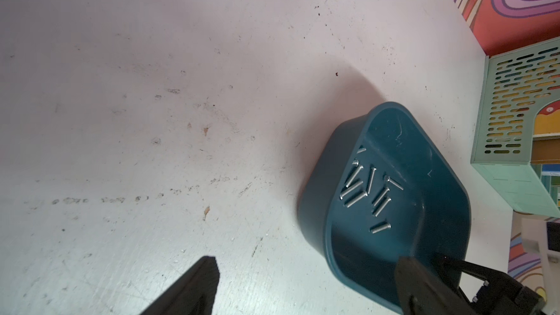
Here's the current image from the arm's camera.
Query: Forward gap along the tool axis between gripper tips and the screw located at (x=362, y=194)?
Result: 15.0 cm.
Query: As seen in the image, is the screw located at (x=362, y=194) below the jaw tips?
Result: No.
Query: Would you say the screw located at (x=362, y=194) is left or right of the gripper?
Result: Hmm, right.
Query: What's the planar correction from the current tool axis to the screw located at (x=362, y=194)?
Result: You'd move 7.2 cm right and 8.0 cm down.
